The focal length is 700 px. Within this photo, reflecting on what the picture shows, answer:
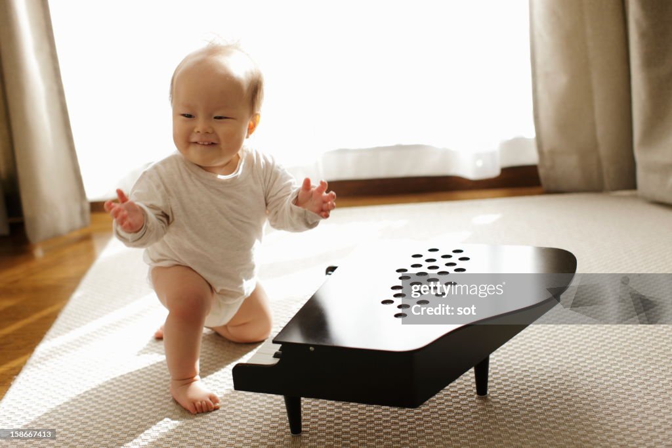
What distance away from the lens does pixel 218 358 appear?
1150 mm

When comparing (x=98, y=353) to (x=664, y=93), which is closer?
(x=98, y=353)

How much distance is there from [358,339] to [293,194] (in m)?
0.34

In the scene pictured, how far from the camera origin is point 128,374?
1121 millimetres

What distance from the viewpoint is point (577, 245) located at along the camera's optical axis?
5.13 ft

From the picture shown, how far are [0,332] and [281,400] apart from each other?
2.14 ft

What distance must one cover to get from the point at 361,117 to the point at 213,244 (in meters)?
1.10

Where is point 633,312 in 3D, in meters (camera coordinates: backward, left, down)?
(-1.20, -0.51, 0.15)

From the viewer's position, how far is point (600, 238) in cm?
159

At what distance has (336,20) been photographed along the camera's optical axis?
6.59ft

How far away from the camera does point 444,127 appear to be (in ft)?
6.83

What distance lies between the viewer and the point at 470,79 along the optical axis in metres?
2.03

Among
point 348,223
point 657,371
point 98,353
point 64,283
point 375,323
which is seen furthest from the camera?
point 348,223

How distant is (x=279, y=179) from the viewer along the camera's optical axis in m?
1.13

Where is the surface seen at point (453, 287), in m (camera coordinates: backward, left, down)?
(-0.93, -0.16, 0.08)

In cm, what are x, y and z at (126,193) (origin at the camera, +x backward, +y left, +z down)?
(-216, 65, -9)

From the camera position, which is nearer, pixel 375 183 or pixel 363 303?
pixel 363 303

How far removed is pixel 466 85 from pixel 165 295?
1273 mm

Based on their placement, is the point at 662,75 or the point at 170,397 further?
the point at 662,75

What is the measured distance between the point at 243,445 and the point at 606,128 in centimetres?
148

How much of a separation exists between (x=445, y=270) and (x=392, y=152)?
120 cm

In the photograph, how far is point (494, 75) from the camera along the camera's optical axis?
2.03 metres

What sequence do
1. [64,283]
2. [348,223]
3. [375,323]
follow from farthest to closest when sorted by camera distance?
[348,223] > [64,283] > [375,323]
